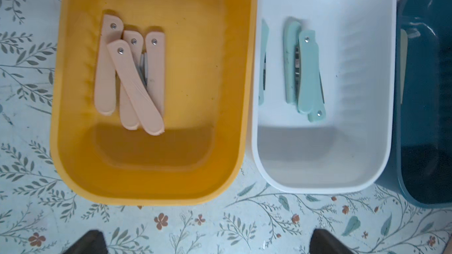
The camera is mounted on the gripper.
**Question:** Dragging the yellow box located at x=67, y=74 to the right in the image: toward the centre or away from the centre?
**Answer:** toward the centre

**Question:** If the dark blue box located at x=446, y=194 were pushed sideways toward the image's nearest edge, would it go right or left?
**Answer:** right

**Question:** Suppose a camera move to centre the white box located at x=324, y=187 is too small. Which side of centre will the white box located at x=324, y=187 still be on, right or left?
**Answer:** right

